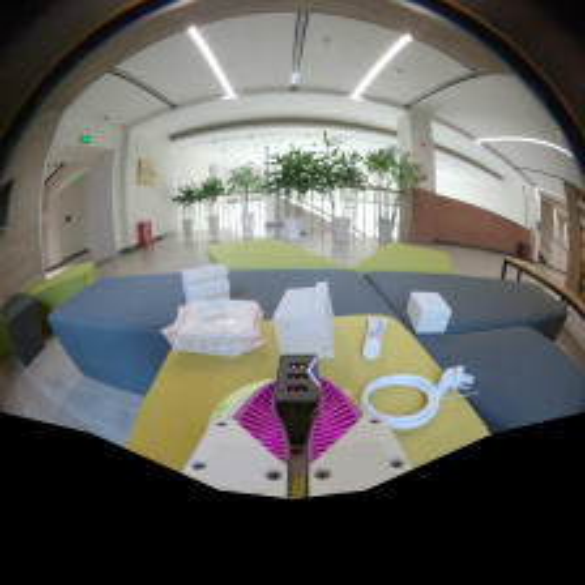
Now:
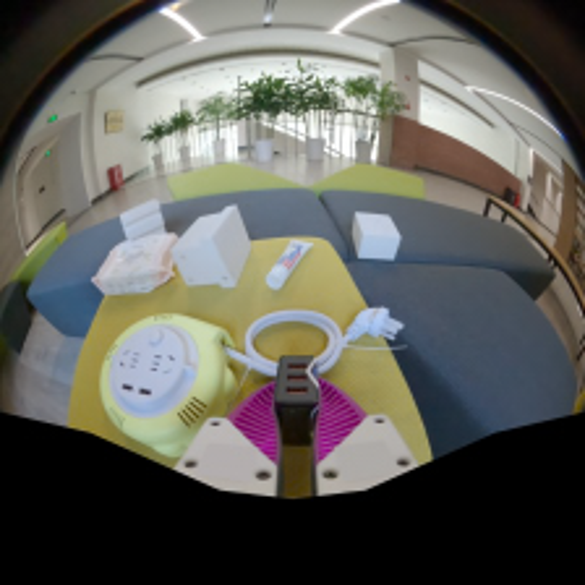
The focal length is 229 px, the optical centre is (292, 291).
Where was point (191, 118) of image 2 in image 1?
[222, 187]
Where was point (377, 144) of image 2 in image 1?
[398, 222]
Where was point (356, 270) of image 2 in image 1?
[418, 342]
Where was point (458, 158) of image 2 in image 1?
[473, 224]
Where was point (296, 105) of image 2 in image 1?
[323, 182]
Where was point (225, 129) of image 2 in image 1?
[253, 203]
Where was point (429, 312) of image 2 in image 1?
[480, 369]
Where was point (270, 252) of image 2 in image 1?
[352, 327]
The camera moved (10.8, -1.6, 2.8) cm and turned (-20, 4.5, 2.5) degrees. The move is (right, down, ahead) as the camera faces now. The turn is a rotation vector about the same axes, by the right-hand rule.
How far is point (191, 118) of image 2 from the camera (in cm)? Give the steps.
Match in image 1: (222, 187)
Lens distortion: too large to triangulate
Depth by eye: about 384.1 cm
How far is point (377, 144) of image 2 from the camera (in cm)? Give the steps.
Match in image 1: (398, 222)
Lens distortion: too large to triangulate
Depth by eye: about 366.5 cm
